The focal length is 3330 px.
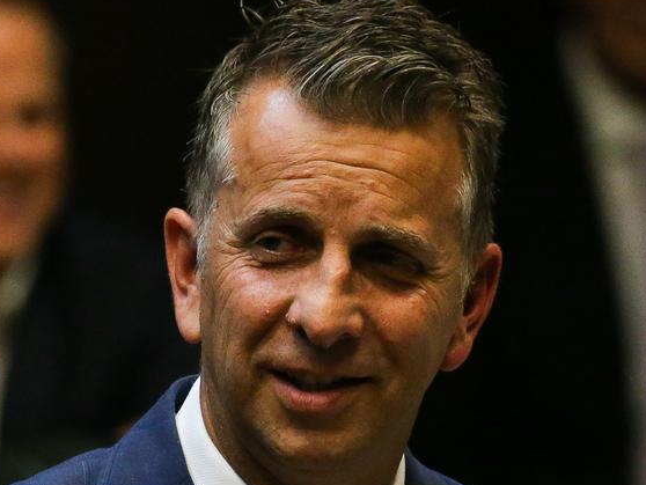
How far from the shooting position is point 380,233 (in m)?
5.14

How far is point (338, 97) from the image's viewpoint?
5.21m

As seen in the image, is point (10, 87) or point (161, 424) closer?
point (161, 424)

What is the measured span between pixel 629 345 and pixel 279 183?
5403 mm

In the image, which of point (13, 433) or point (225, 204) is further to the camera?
point (13, 433)

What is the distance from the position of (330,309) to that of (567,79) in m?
5.75

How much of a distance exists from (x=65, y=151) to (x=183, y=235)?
15.3 ft

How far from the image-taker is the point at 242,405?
17.1 ft

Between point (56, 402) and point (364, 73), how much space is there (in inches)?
171

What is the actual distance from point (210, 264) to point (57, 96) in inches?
190

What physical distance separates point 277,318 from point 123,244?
5.01m

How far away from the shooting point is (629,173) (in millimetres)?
10564

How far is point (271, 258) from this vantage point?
5.18 meters

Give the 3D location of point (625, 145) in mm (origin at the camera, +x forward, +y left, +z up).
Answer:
(10596, -963, 309)

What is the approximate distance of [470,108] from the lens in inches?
218

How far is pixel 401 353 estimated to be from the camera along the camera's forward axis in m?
5.25

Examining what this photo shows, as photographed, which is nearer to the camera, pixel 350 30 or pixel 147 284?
pixel 350 30

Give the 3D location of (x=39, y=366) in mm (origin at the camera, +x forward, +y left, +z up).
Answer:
(9530, 810, -355)

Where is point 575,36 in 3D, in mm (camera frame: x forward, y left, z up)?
(10675, -811, 660)

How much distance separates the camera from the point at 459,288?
5570mm

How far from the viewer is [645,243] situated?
10524 millimetres
